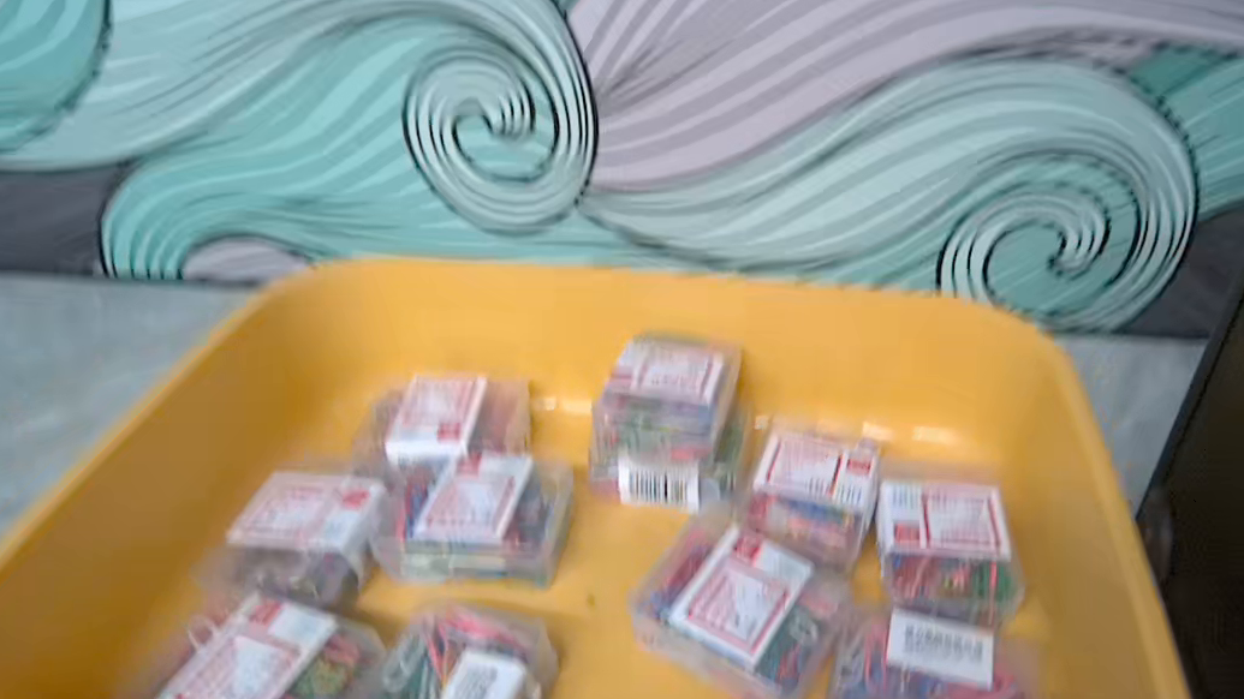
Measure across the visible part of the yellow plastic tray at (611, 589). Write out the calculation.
Actual span ≈ 35.0 cm
Edges: (10, 531), (1170, 643)
Apparent span = √((1170 − 10)² + (643 − 531)²) = 1165 px
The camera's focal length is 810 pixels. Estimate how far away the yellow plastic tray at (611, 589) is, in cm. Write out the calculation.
Depth = focal length × actual span / apparent span = 810 × 35.0 / 1165 = 24.3 cm
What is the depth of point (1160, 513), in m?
0.32
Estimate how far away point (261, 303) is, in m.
0.36
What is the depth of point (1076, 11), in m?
0.44
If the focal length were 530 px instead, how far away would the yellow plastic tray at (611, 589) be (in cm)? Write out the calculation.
Depth = focal length × actual span / apparent span = 530 × 35.0 / 1165 = 15.9 cm
